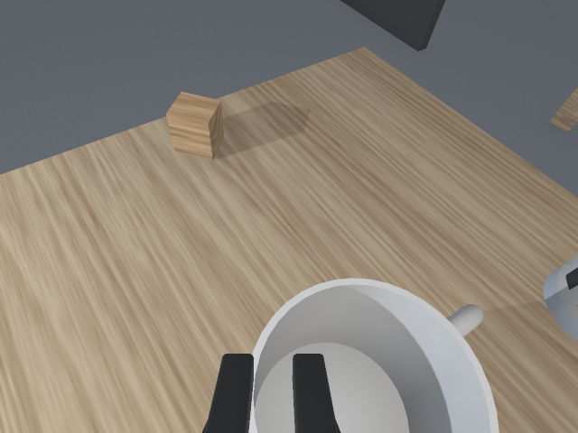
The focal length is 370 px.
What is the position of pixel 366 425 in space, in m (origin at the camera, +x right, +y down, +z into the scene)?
(0.041, 0.112, 0.196)

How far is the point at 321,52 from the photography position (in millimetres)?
1608

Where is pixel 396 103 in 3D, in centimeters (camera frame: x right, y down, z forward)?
(10.9, -11.5, 37.2)

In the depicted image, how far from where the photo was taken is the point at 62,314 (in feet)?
0.726

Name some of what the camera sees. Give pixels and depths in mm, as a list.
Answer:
- block [196,125]: 278 mm
- mug [375,362]: 216 mm

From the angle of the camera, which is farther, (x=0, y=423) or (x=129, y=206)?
(x=129, y=206)

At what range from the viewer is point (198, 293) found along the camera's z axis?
0.236 metres

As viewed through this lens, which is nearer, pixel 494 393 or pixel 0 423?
pixel 0 423

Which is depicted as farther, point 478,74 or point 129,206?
point 478,74

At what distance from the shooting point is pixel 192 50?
1539 millimetres

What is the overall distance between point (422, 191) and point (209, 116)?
0.595 ft

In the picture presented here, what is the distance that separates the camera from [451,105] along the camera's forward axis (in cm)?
146.0

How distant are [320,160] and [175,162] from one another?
12.1 centimetres

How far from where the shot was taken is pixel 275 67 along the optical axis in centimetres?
151.5

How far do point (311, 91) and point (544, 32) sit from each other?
2.175m

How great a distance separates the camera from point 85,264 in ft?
0.792

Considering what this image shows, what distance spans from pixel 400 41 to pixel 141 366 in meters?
1.874

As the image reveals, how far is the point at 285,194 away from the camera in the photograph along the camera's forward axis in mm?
290
